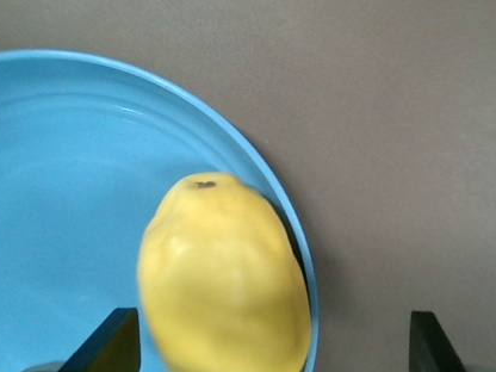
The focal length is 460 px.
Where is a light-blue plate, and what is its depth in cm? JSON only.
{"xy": [32, 212], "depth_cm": 18.8}
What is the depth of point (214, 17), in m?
0.187
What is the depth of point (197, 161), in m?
0.187
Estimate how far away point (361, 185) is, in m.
0.191
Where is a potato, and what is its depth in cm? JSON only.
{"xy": [225, 296], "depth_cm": 14.2}
